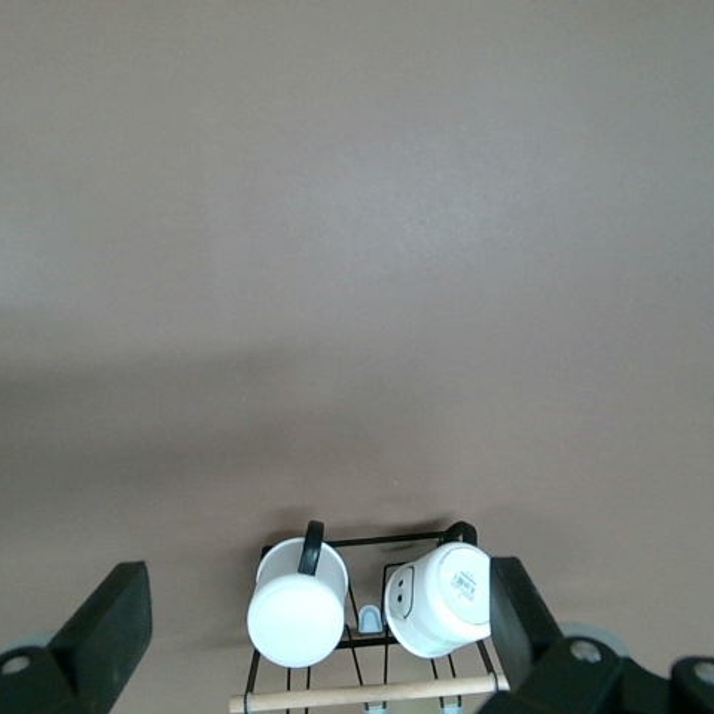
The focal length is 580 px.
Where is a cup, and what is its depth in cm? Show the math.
Position in the image: (298, 606)
Edge pixels: (254, 589), (344, 598)
Apparent size = sqrt((344 - 254)^2 + (598 - 589)^2) = 90 px
True size: about 8.2 cm
Distance from the camera = focal length * true size / apparent size = 580 * 8.2 / 90 = 52.8 cm
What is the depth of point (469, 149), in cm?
59.1
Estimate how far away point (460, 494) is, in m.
0.652
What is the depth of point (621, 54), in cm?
58.1
